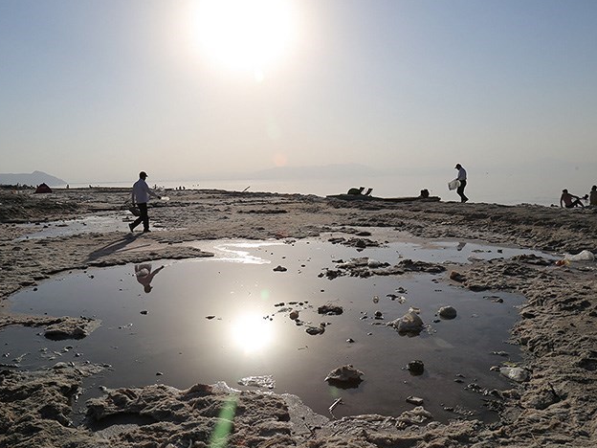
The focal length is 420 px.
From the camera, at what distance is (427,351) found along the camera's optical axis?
4.99m

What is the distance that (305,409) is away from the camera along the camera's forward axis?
12.3 feet

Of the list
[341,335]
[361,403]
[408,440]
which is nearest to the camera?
[408,440]

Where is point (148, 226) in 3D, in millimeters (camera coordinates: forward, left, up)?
(15510, 5582, -87)

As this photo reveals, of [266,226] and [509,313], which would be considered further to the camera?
[266,226]

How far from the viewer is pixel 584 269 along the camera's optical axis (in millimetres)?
8848

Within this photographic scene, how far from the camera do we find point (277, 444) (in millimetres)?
3150

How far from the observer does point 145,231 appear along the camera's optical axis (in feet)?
47.9

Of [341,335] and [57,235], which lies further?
[57,235]

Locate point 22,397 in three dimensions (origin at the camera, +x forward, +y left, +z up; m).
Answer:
(3.79, 2.50, -1.57)

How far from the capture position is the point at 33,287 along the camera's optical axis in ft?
25.5

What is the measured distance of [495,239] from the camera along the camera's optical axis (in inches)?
521

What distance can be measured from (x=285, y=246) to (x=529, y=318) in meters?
7.43

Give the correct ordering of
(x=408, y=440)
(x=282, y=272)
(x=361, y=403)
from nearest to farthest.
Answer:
(x=408, y=440), (x=361, y=403), (x=282, y=272)

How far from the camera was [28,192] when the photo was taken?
39248 mm

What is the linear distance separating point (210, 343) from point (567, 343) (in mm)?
4206

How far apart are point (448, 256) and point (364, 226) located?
20.6 feet

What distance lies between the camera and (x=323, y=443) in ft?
10.4

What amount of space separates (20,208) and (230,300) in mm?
18064

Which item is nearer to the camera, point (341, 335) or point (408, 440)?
point (408, 440)

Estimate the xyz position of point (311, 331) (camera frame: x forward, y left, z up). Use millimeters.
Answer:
(5626, -170, -1436)

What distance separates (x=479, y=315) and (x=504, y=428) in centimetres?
313

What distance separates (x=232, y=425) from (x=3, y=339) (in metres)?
3.74
